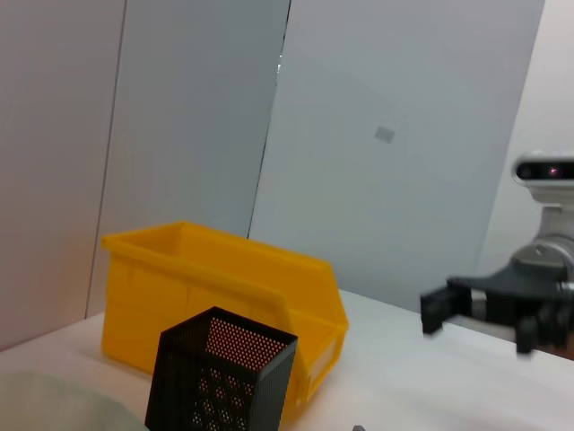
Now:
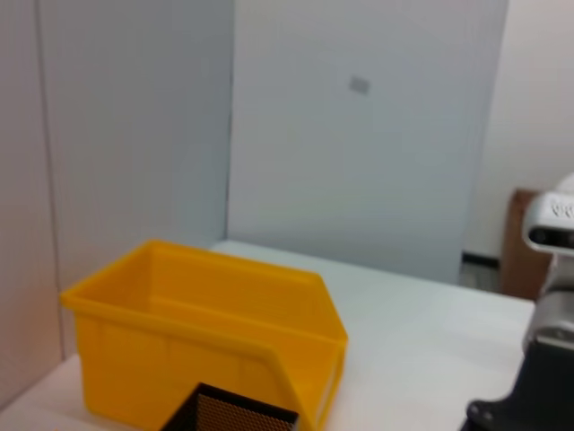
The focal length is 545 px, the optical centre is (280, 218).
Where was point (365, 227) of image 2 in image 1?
[377, 266]
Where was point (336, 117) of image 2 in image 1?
[361, 158]
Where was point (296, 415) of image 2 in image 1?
[293, 337]
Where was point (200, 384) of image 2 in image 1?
[214, 308]
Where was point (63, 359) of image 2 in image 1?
[85, 317]
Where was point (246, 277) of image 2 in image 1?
[262, 259]
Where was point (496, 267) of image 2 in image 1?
hidden
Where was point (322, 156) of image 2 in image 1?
[344, 193]
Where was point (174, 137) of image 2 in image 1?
[214, 148]
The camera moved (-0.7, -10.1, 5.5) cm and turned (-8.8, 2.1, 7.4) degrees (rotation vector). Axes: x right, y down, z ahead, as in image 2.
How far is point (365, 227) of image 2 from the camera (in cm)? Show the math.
In image 1: (377, 266)
Lens distortion: small
With the camera's turn undone = (377, 266) rotated by (8.8, -2.1, -7.4) degrees = (356, 171)
Shift in y = 171 − 227 = -56 px
Pixels from centre = 171 − 218 = -47 px
Depth = (focal length × move down − pixels from centre × move ahead) / shift = (545 × (-10.1) − (-47) × 5.5) / (-56) = (-5504.5 − (-258.5)) / (-56) = -5246 / (-56) = 93.7 cm
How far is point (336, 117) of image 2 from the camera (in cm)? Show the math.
In image 1: (361, 158)
Lens distortion: small
With the camera's turn undone = (361, 158) rotated by (8.8, -2.1, -7.4) degrees = (329, 63)
Shift in y = 63 − 117 = -54 px
Pixels from centre = 63 − 218 = -155 px
Depth = (focal length × move down − pixels from centre × move ahead) / shift = (545 × (-10.1) − (-155) × 5.5) / (-54) = (-5504.5 − (-852.5)) / (-54) = -4652 / (-54) = 86.1 cm
